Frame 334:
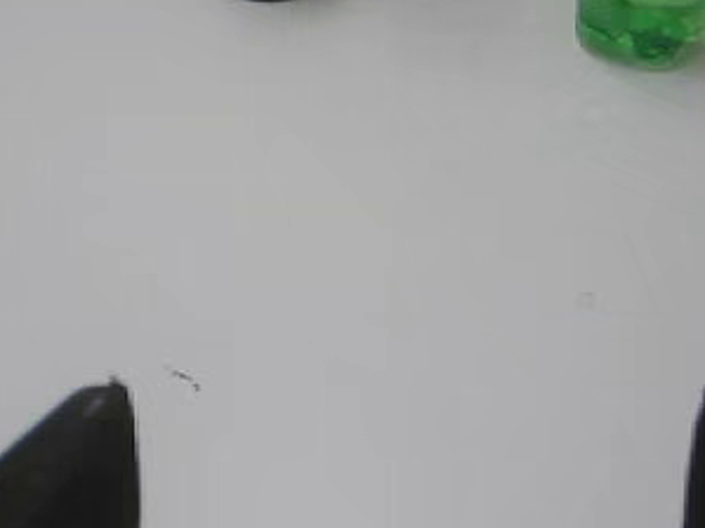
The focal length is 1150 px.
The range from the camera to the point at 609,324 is 16.6in.
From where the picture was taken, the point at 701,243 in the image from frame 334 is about 17.5in away.
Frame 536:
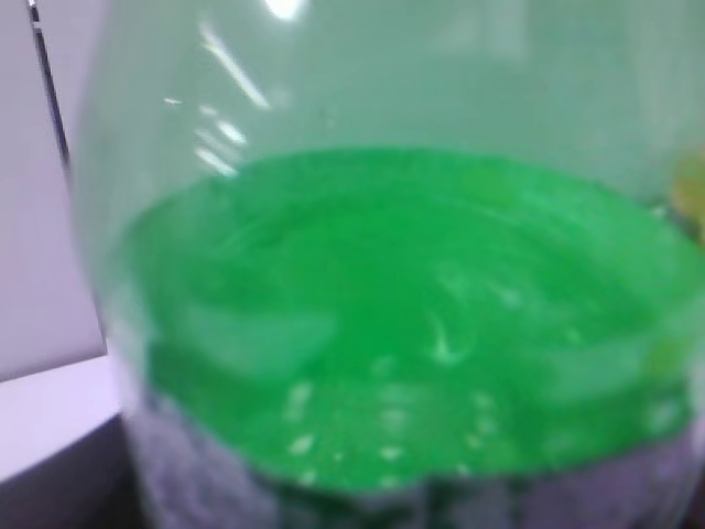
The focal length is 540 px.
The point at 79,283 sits 10.7in from the camera.
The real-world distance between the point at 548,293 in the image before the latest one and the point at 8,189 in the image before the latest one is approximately 8.5in.
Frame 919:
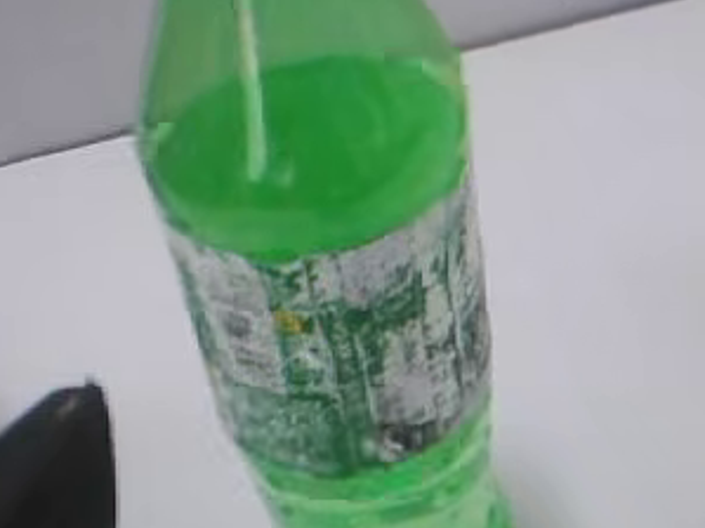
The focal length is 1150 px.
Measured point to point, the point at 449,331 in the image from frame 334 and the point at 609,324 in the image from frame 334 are 2.3in apart.
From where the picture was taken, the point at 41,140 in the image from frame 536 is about 9.2in away.
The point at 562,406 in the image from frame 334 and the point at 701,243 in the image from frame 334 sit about 3.7in from each other.
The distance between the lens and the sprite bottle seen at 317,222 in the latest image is 8.0in.
